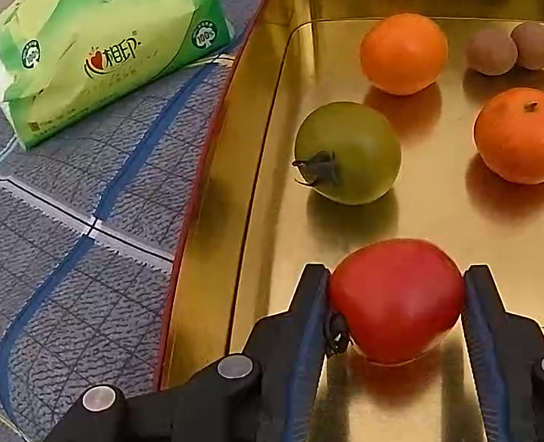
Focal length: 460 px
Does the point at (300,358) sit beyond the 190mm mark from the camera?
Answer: No
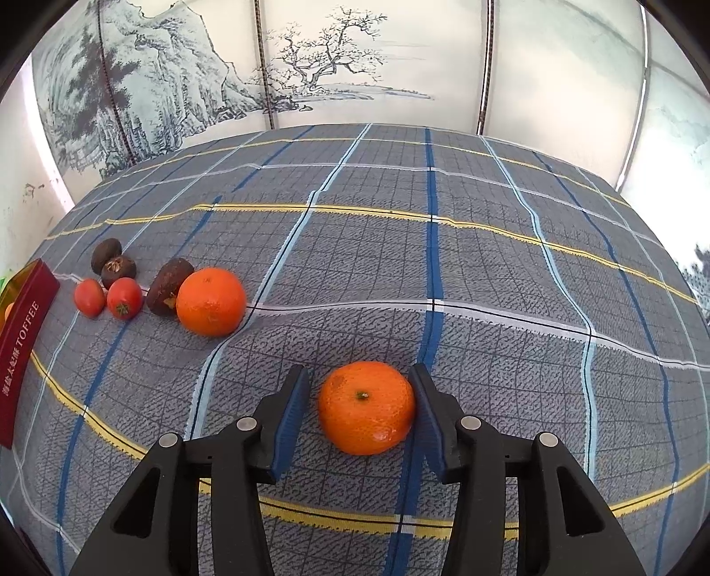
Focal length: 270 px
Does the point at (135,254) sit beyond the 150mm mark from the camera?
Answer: Yes
